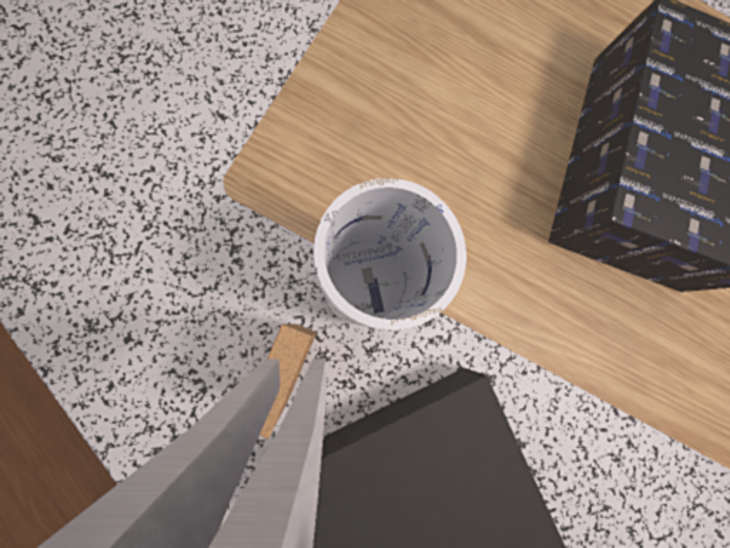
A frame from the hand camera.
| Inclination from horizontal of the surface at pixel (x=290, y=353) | 0 deg |
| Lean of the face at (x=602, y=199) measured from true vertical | 0 deg |
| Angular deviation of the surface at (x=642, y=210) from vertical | 90 deg |
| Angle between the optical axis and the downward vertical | 10 deg |
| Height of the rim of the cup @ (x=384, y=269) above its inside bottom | 112 mm |
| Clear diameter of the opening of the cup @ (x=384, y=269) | 66 mm |
